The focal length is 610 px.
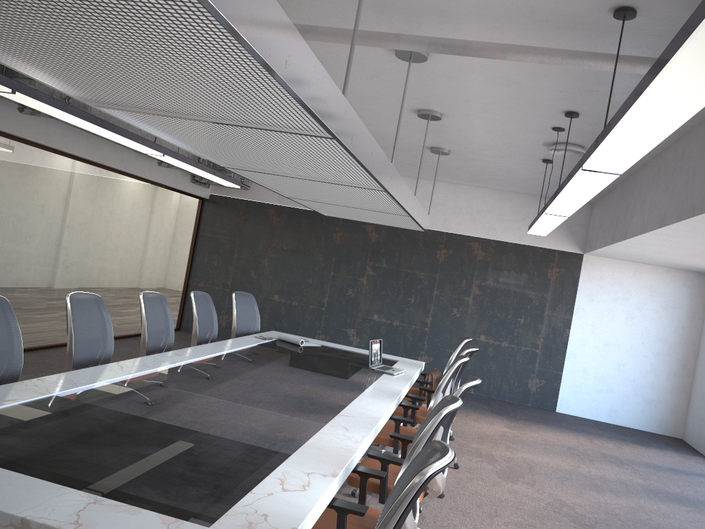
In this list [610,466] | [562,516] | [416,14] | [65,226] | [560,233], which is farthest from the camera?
[560,233]

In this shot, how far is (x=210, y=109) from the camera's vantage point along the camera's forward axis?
9.41 feet

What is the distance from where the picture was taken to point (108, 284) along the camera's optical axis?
874 centimetres

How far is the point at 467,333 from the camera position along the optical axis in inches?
394

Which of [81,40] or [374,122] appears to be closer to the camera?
[81,40]

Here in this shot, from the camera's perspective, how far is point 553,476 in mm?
6072

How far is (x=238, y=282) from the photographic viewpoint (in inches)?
428

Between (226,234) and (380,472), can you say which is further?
(226,234)

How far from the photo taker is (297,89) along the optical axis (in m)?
2.25

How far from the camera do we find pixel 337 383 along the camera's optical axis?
4.96m

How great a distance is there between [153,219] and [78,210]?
1827 mm

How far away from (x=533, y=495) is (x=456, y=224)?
5.46 m

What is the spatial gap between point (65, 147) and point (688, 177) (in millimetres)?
6570

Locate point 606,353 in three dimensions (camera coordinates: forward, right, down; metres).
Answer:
(9.56, 3.98, 1.39)

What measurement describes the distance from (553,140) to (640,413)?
530 cm

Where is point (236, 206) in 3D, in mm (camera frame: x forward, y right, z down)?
(10929, -2077, -1029)

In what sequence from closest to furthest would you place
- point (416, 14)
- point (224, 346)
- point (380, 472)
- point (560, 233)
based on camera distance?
1. point (380, 472)
2. point (416, 14)
3. point (224, 346)
4. point (560, 233)

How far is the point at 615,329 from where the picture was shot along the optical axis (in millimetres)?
9553

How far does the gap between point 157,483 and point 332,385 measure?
2.56 meters

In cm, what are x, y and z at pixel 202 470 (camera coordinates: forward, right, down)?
(258, -64, 87)

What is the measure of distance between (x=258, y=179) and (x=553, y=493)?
3.87 meters

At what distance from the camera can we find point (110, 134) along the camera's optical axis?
524 centimetres

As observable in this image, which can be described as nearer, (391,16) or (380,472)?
(380,472)
